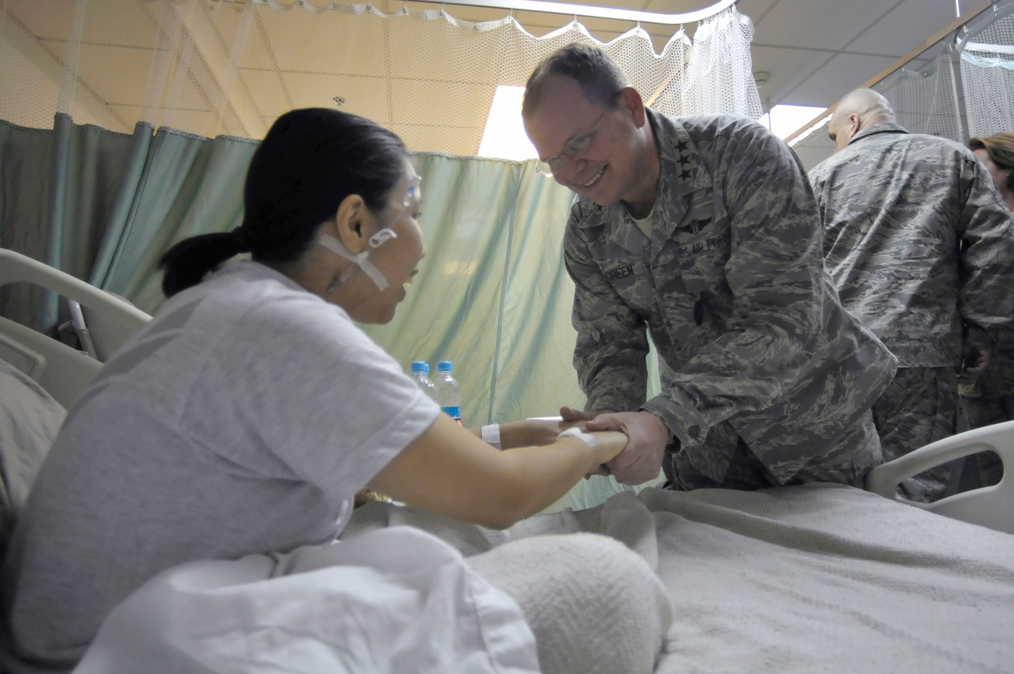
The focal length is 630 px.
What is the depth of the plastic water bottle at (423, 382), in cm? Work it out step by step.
Edge pixels: (422, 361), (433, 399)
Real size: about 14.5 cm
Apparent size = sqrt((433 - 422)^2 + (399 - 361)^2) = 40 px
Distance = focal length * real size / apparent size = 630 * 14.5 / 40 = 228.4 cm
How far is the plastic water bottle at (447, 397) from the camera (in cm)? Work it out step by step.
Edge pixels: (448, 360), (454, 420)
Real size: about 23.4 cm
Apparent size = sqrt((454 - 448)^2 + (420 - 360)^2) = 60 px
Distance = focal length * real size / apparent size = 630 * 23.4 / 60 = 245.7 cm
